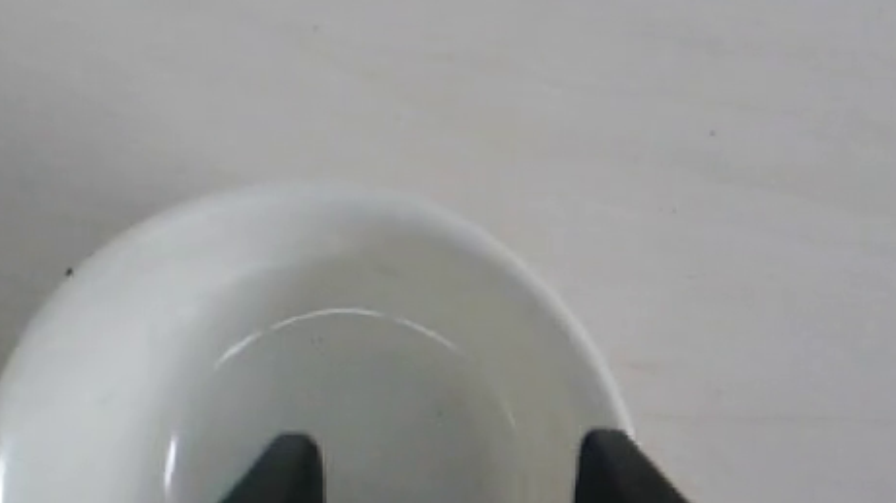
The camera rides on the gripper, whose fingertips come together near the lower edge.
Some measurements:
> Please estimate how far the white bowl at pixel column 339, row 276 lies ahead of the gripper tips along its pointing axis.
8.7 centimetres
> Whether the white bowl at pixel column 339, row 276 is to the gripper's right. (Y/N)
N
